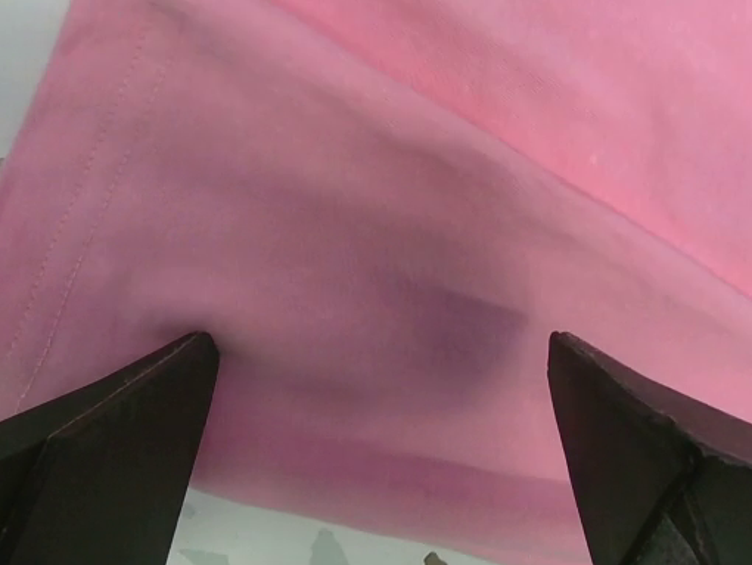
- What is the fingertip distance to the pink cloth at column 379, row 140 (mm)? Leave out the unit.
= 53
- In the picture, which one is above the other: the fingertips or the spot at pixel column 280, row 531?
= the fingertips
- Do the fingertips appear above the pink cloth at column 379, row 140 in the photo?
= no
